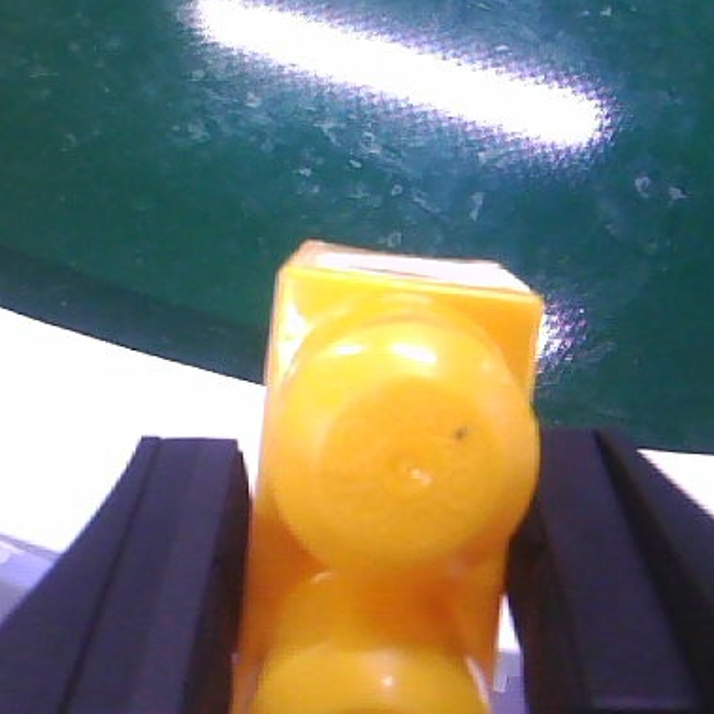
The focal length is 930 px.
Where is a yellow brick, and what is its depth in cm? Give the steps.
Pixel: (400, 434)
Endpoints: (256, 486), (524, 515)
Size in pixels = √((524 - 256)² + (515 - 486)²) = 270 px
Actual size ≈ 2.9 cm
Depth = focal length × actual size / size in pixels = 930 × 2.9 / 270 = 10.0 cm
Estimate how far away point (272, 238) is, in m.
0.342
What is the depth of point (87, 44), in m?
0.372
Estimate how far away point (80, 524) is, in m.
0.296
